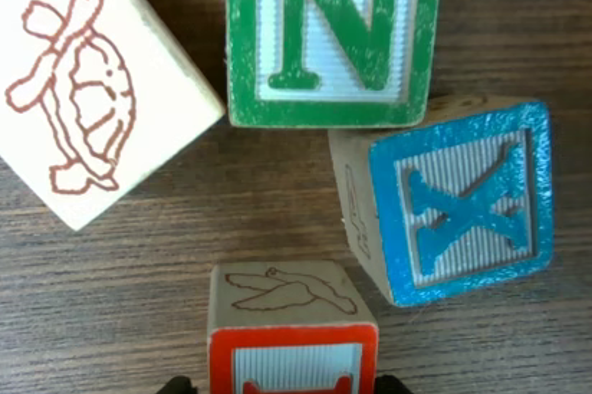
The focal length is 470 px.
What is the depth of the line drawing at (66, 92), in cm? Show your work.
Physical size ≈ 1.7 cm
Endpoints: (12, 108), (129, 75)
Size in the image = √((129 - 12)² + (108 - 75)²) = 122 px
Distance from the camera = focal length · physical size / size in the image = 470 · 1.7 / 122 = 6.5 cm
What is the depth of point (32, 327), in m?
0.106
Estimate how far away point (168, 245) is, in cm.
10.3
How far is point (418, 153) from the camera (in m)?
0.072
